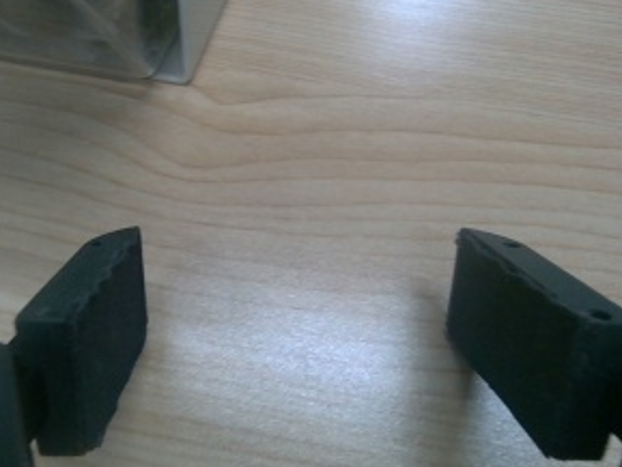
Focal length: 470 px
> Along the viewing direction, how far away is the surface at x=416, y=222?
12.2 centimetres.
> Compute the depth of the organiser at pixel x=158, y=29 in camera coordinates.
12.1 centimetres.
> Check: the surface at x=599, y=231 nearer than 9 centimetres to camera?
No.
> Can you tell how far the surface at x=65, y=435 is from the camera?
6.1 centimetres.
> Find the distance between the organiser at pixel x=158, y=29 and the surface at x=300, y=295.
8.0 centimetres.
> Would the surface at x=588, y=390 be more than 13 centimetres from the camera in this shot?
No.
